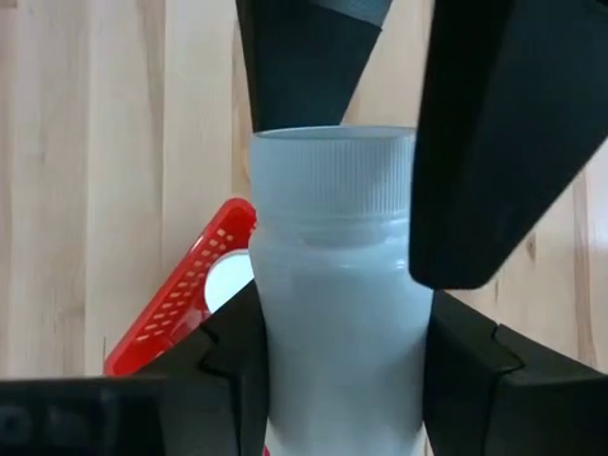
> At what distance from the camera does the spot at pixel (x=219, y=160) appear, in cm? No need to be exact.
It's about 27 cm away.
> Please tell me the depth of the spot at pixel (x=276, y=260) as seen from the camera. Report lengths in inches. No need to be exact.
That's 3 in.
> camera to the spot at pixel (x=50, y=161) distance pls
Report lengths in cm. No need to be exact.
Around 26 cm.
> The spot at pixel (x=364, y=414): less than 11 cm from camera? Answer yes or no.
Yes.
